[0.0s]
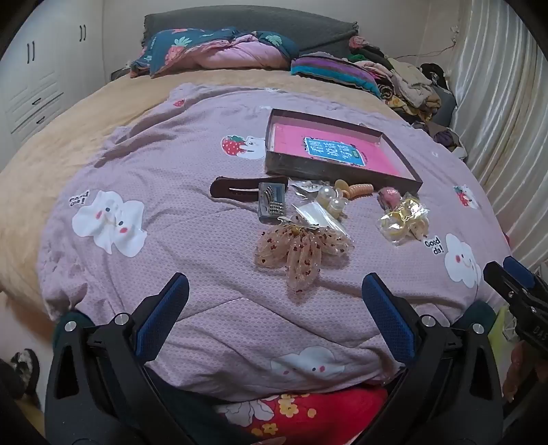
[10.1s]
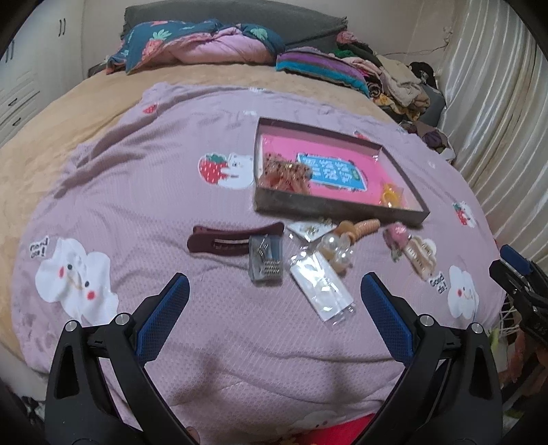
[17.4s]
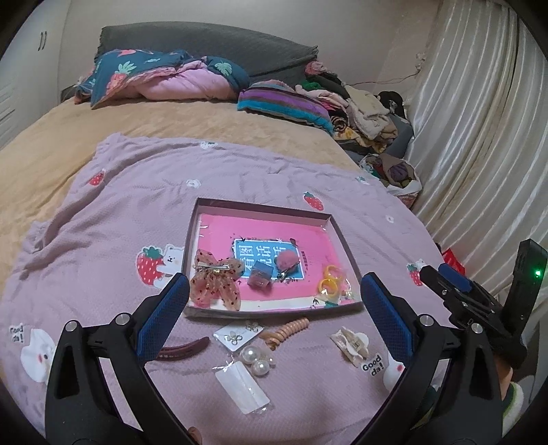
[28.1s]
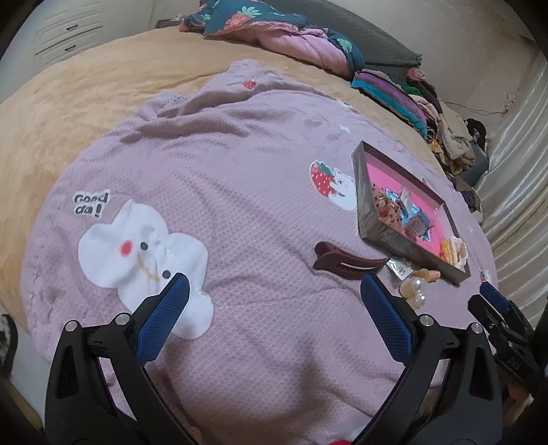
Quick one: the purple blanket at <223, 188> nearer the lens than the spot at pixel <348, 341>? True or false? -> false
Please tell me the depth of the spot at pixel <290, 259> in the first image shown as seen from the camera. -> 20 cm
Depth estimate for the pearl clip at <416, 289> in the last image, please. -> 22 cm
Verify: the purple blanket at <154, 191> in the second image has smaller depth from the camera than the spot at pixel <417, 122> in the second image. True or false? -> true
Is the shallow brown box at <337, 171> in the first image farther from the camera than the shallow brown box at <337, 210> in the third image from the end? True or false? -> true
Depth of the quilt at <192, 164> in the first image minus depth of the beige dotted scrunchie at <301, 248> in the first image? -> 13 cm
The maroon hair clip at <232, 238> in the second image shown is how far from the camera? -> 21 cm
